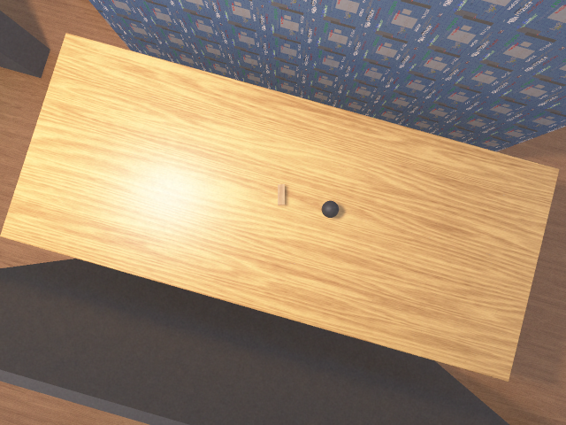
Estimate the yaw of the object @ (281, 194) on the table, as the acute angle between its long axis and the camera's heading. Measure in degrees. 2°
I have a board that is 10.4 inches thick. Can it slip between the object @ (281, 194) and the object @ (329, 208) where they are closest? no
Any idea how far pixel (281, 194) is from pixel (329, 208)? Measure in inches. 6.5 inches
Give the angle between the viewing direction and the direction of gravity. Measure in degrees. 3°
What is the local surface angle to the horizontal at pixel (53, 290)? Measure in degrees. 90°
